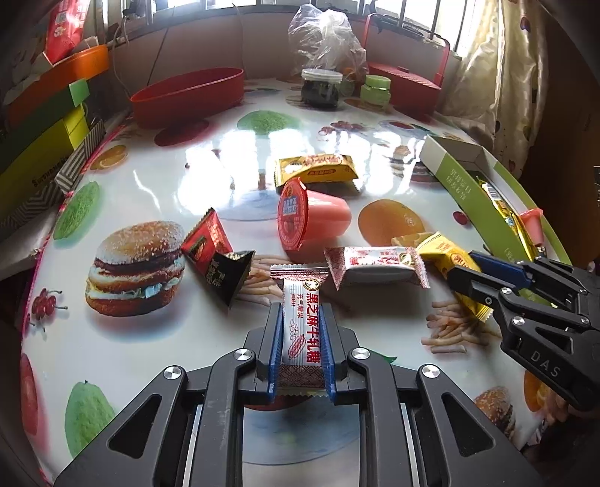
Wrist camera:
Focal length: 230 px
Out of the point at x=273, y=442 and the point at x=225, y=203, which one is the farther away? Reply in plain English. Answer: The point at x=225, y=203 is deeper.
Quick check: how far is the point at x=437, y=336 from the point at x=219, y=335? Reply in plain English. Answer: Around 14.0 cm.
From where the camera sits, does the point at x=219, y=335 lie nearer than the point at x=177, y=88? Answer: yes
